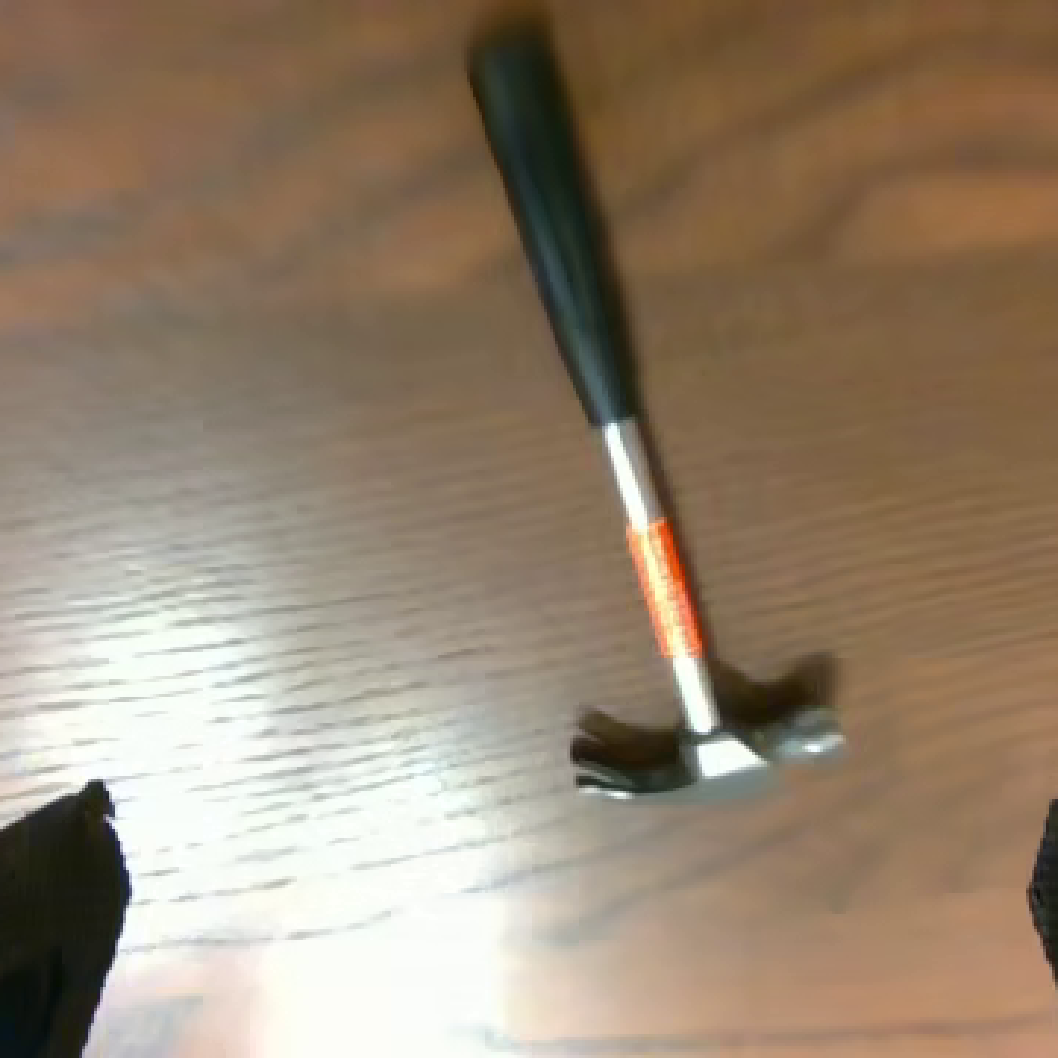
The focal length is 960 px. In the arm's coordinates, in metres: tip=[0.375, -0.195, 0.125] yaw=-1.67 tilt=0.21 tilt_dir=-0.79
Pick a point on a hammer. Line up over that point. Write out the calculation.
Hammer: pixel (750, 724)
Going straight down, the gripper lands at: (494, 522)
Offset right in the image: about 0.066 m
Offset up in the image: about -0.056 m
Image right, in the arm's axes = (cos(yaw), sin(yaw)) = (cos(-1.67), sin(-1.67)) = (-0.099, -0.995)
Image up, in the arm's axes = (-sin(yaw), cos(yaw)) = (0.995, -0.099)
Move = offset right * image right + offset up * image up = 0.066 * (-0.099, -0.995) + (-0.056) * (0.995, -0.099) = (-0.062, -0.060) m
New position = tip + move = (0.375, -0.195) + (-0.062, -0.060) = (0.313, -0.255) m
Length of the move = sqrt((-0.062)^2 + (-0.060)^2) = 0.086 m
Lined up already (within 0.02 m)? 0.086 >= 0.02, so no
